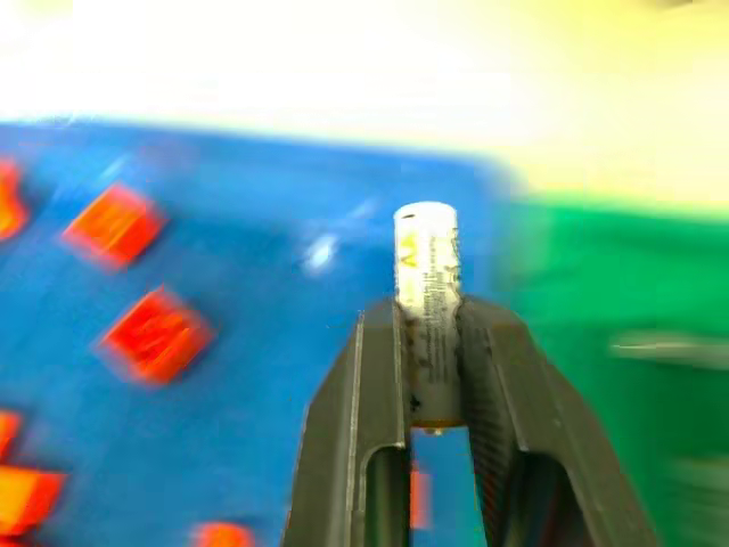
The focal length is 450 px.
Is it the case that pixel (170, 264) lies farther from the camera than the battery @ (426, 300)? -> yes
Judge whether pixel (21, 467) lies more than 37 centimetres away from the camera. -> no
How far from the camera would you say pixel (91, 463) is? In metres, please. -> Depth: 0.191 metres.
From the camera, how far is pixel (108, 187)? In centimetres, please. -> About 25.0 centimetres.
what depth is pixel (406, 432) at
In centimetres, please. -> The camera is 6.0 centimetres from pixel (406, 432).
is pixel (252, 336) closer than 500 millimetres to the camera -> yes
